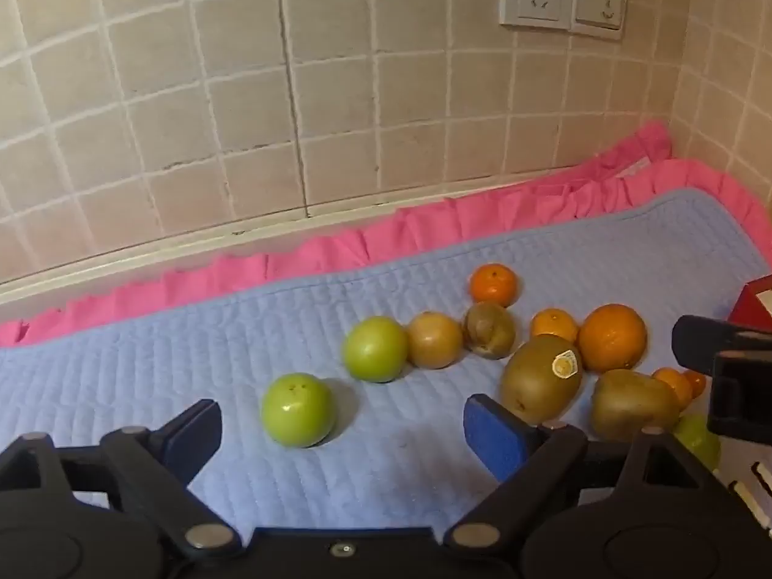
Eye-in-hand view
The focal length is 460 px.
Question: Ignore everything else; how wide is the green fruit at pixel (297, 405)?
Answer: 4.8 cm.

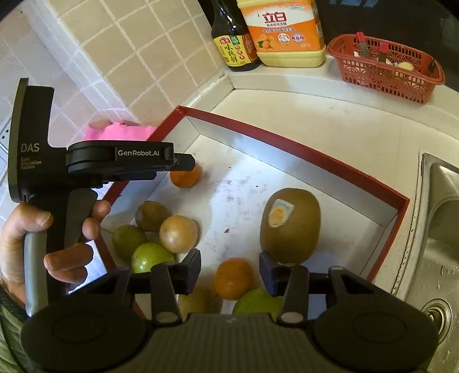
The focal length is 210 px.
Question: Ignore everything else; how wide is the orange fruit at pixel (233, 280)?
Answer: 3.5 cm.

